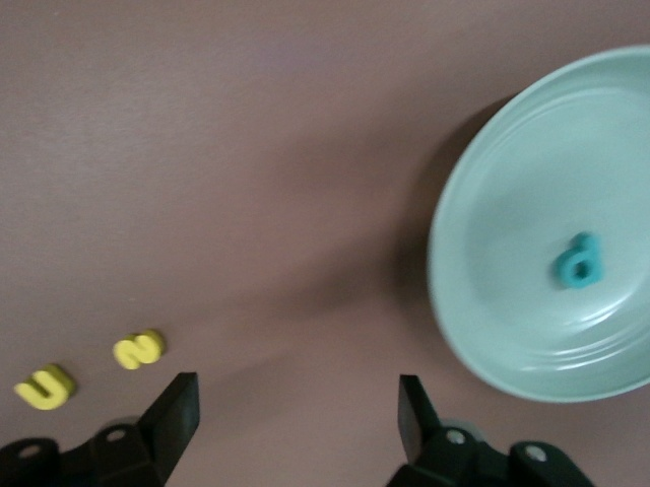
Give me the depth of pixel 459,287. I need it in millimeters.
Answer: 228 mm.
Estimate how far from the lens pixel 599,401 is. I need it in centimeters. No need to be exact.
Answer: 27 cm.
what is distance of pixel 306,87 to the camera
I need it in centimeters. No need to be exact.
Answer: 20 cm.
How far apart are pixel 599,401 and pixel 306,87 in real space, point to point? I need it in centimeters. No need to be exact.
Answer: 29 cm.
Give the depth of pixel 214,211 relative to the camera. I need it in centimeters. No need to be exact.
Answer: 22 cm.
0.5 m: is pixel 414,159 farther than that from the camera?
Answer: No.
